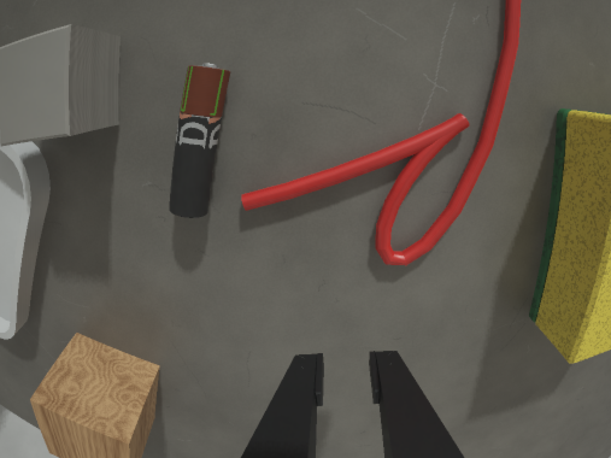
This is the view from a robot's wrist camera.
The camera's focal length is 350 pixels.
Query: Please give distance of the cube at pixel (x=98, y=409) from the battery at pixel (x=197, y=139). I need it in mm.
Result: 119mm
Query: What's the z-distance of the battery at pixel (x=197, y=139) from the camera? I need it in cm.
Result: 10cm
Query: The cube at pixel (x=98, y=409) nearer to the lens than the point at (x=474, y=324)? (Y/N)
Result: Y
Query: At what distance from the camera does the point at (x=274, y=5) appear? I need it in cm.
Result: 10cm
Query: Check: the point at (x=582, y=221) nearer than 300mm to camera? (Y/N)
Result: Y
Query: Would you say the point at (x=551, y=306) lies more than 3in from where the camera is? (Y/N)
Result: Y
